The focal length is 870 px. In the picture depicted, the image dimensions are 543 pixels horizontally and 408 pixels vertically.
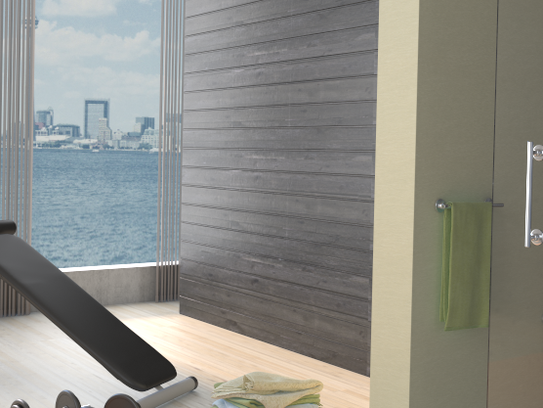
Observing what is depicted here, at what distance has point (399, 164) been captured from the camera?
2.87 meters

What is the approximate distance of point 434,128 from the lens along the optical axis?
2.85 m

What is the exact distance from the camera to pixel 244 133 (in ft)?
17.4

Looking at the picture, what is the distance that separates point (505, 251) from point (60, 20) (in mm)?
33862

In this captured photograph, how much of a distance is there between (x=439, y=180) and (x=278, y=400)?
1.14 m

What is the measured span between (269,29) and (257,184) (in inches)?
36.1

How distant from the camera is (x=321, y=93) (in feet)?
15.3

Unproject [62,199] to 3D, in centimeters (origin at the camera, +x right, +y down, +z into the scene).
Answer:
(-824, -21, 3475)

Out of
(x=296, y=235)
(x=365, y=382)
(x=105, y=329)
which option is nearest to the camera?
(x=105, y=329)

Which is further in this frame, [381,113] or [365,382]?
[365,382]

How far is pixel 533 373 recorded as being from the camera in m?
2.46

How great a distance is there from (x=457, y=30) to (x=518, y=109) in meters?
0.51

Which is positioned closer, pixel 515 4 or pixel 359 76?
pixel 515 4

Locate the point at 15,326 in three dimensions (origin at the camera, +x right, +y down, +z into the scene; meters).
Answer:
(-1.59, 0.76, 5.54)

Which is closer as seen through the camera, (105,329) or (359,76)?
(105,329)

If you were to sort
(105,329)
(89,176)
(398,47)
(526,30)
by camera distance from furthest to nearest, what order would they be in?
1. (89,176)
2. (105,329)
3. (398,47)
4. (526,30)

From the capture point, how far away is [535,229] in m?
2.44

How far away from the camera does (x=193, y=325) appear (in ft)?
18.5

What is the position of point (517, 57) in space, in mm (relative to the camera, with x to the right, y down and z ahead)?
(719, -429, 2484)

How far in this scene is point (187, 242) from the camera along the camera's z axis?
593 centimetres

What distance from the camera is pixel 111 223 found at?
35.0m

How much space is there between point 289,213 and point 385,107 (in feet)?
6.74

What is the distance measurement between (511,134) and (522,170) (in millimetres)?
114
